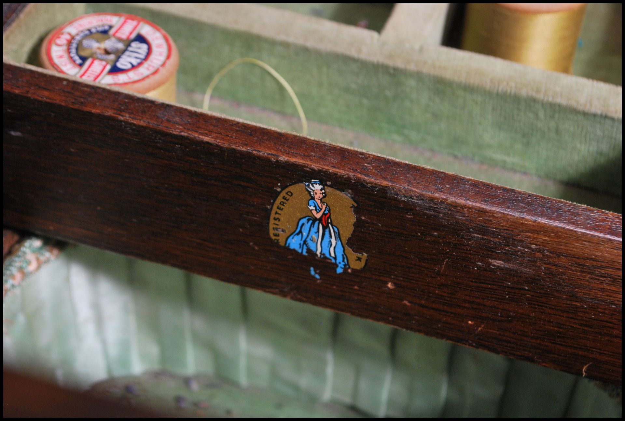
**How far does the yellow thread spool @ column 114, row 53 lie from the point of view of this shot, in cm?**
Approx. 21.1 cm.

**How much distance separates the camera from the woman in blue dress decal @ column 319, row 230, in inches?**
Approx. 7.3 in.

